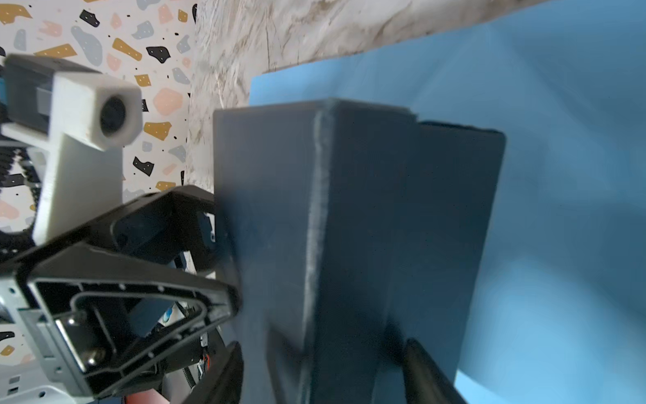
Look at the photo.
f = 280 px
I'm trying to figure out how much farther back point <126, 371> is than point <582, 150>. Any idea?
0.8 in.
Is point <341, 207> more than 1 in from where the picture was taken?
Yes.
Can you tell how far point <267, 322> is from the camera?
3.8 in.
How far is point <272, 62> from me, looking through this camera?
12.3 in.
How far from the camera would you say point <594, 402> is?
4.3 in.
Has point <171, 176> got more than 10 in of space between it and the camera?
Yes.
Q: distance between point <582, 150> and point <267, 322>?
5.5 in.
